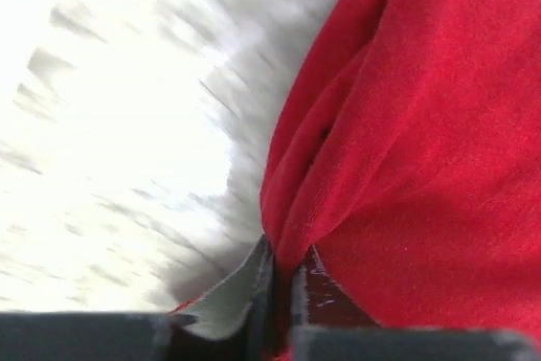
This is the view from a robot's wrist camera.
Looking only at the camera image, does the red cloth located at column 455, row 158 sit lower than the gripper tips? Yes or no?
No.

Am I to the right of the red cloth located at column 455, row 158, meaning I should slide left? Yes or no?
No.

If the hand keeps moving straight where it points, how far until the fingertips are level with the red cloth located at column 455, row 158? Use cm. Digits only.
2.2

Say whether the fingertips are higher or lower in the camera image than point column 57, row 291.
Higher.

